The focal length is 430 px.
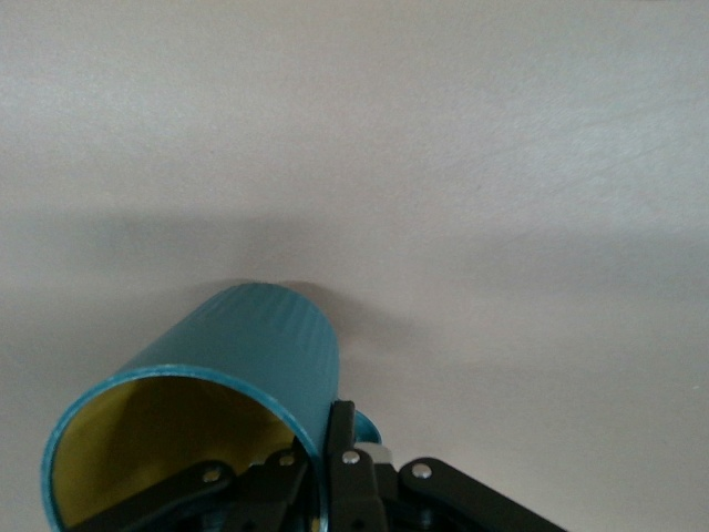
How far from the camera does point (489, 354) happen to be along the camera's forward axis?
0.236 metres

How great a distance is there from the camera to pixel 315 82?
21.1cm

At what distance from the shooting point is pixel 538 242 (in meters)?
0.225

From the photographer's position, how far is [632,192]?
0.218 metres

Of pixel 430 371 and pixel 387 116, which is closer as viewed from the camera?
pixel 387 116

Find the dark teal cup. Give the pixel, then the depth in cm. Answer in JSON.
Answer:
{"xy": [260, 338], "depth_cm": 15.1}

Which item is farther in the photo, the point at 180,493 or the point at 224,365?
the point at 224,365

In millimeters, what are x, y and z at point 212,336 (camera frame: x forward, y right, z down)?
(142, -48, 23)

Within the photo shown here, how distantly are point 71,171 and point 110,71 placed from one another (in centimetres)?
5.5

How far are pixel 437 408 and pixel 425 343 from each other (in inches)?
1.54

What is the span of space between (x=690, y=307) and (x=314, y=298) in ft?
0.659

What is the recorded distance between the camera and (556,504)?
24.7 cm

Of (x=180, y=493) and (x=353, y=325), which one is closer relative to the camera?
(x=180, y=493)

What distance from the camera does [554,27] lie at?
0.676 feet

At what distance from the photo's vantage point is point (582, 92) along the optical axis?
21.1 cm

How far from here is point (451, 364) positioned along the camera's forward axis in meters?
0.237

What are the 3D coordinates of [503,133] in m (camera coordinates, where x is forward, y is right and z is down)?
(0.217, 0.074, -0.068)

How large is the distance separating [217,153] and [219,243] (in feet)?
0.152
